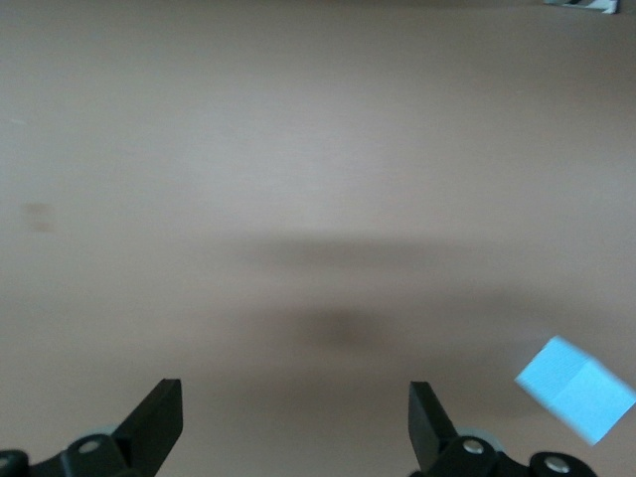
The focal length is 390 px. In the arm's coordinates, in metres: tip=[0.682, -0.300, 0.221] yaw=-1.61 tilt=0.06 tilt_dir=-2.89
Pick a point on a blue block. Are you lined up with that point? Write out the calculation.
Blue block: at (563, 378)
Going straight down, the gripper lands at: (307, 271)
Offset right in the picture ≈ 0.247 m
Offset up in the picture ≈ -0.102 m
Picture right, in the arm's axes = (cos(yaw), sin(yaw)) = (cos(-1.61), sin(-1.61)) = (-0.039, -0.999)
Picture up, in the arm's axes = (-sin(yaw), cos(yaw)) = (0.999, -0.039)
Move = offset right × picture right + offset up × picture up = 0.247 × (-0.039, -0.999) + (-0.102) × (0.999, -0.039) = (-0.112, -0.243) m
Target = tip + move = (0.682, -0.300) + (-0.112, -0.243) = (0.570, -0.543) m
Distance to move = √((-0.112)² + (-0.243)²) = 0.268 m
Lined up (within 0.02 m)? 0.268 ≥ 0.02, so no
